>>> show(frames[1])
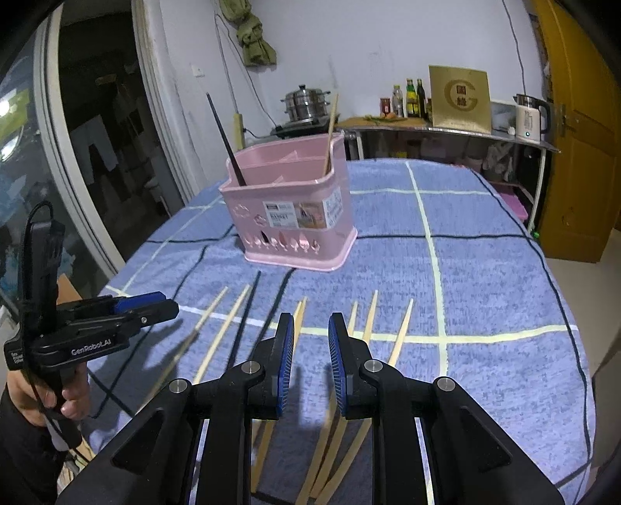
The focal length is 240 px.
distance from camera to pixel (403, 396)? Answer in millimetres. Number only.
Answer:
61
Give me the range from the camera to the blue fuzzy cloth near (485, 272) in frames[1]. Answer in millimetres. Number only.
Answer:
214
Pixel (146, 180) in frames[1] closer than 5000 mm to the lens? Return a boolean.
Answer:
True
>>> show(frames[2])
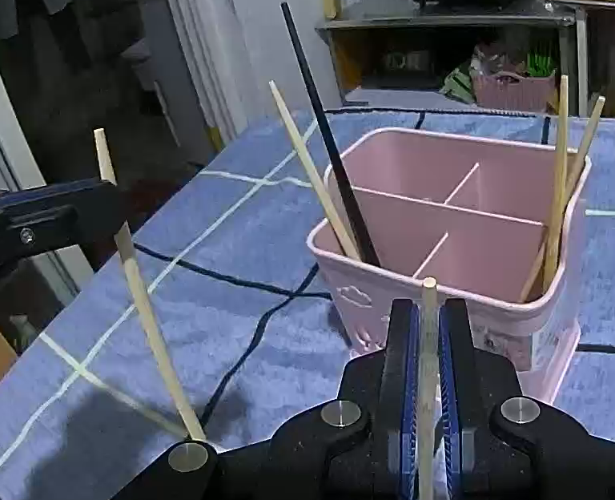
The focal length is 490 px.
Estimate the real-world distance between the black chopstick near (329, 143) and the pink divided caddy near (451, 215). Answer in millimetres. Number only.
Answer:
84
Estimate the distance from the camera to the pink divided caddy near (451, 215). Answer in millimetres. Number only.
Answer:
263
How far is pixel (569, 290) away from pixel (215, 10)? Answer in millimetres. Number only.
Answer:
1161
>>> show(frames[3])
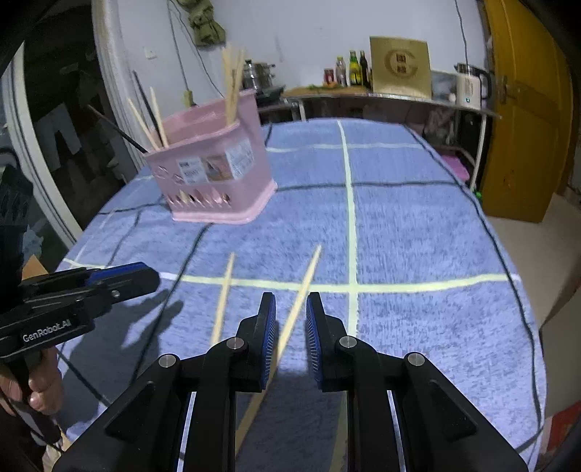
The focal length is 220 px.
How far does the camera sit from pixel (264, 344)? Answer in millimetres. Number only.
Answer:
81
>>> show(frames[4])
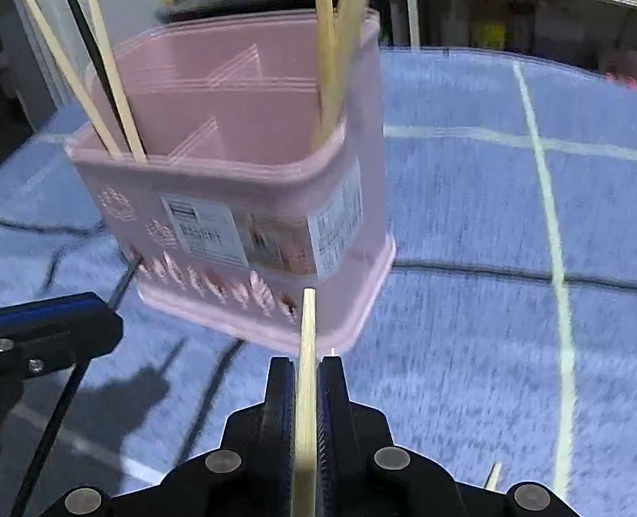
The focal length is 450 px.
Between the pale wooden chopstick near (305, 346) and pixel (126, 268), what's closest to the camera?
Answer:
pale wooden chopstick near (305, 346)
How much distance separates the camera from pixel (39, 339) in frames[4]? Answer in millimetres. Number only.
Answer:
120
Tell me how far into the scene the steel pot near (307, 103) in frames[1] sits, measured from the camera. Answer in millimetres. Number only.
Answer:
1135
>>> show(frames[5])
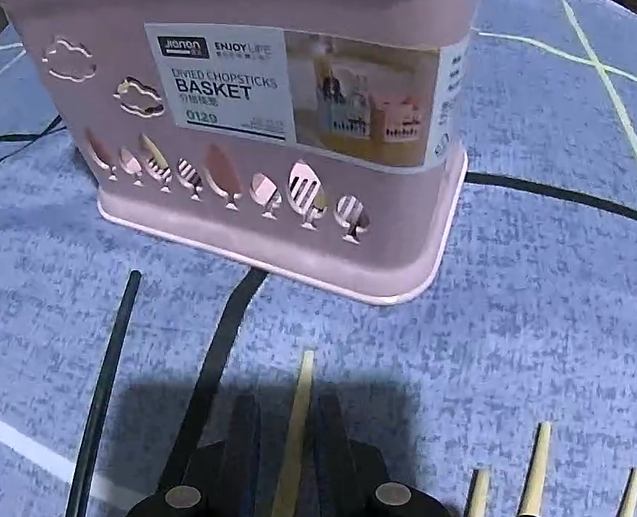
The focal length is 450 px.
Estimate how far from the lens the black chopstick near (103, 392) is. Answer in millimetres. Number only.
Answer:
128
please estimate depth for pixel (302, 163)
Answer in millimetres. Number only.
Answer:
116
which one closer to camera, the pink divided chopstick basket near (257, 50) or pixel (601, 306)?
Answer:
pink divided chopstick basket near (257, 50)
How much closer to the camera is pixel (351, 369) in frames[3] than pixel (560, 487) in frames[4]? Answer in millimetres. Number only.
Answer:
87
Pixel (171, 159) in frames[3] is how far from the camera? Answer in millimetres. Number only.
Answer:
222
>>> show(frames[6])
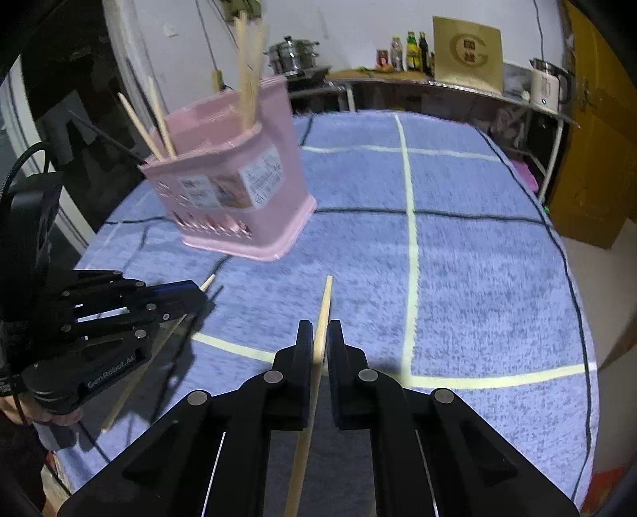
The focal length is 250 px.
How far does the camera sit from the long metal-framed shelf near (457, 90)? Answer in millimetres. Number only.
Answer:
661
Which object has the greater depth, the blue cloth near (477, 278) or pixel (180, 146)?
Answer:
pixel (180, 146)
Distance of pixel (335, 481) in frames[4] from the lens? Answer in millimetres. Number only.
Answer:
76
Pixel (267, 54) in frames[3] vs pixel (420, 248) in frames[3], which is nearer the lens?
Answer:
pixel (420, 248) in frames[3]
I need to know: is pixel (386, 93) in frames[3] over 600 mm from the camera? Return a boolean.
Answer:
True
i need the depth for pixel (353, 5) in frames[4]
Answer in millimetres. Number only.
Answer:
142
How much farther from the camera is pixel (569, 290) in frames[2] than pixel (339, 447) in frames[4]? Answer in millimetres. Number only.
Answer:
165
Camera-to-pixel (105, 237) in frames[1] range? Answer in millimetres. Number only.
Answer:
764
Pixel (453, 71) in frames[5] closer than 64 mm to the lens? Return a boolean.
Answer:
False
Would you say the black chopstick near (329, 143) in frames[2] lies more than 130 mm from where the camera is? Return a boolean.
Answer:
True
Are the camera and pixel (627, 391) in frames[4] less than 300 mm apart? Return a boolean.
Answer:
True
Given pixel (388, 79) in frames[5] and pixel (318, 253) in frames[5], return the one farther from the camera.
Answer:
pixel (318, 253) in frames[5]
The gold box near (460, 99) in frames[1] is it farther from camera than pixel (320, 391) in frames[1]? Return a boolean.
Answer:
True
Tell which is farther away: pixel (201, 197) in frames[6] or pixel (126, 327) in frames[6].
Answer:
pixel (201, 197) in frames[6]
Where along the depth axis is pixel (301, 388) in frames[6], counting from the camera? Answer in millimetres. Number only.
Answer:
73
